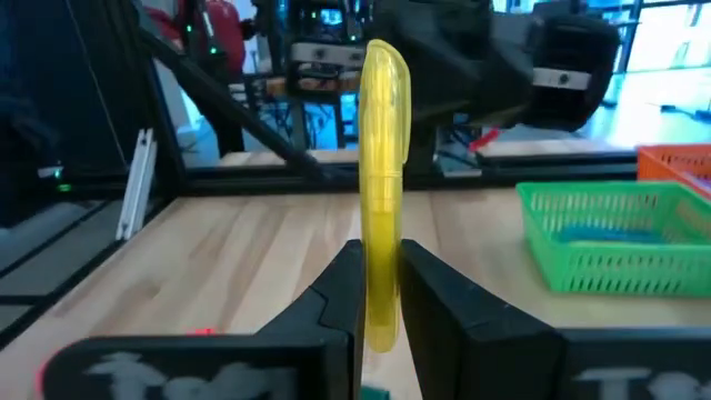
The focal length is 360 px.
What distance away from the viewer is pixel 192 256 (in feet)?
1.309

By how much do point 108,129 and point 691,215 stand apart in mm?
727

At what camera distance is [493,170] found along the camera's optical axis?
0.487 m

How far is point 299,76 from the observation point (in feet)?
0.671

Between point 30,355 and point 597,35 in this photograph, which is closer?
point 597,35

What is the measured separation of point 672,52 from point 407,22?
202.77 inches

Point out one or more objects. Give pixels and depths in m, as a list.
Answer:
- yellow marker (383, 133): 0.094 m

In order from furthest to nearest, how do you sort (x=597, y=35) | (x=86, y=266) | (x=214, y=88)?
1. (x=214, y=88)
2. (x=86, y=266)
3. (x=597, y=35)

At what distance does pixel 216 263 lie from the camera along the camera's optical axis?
38.3cm

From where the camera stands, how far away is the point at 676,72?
3.862 metres

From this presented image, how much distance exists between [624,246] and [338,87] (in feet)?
0.794

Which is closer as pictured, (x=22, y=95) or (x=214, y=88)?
(x=214, y=88)

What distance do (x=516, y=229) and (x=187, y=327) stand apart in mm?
340

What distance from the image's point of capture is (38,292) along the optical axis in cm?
36.0

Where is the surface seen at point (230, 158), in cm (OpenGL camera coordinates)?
(-21.9, 6.8, -64.3)

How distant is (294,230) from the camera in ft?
1.414

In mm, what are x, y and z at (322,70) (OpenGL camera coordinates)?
(-17, 71, -203)

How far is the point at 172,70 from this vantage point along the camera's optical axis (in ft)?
1.496
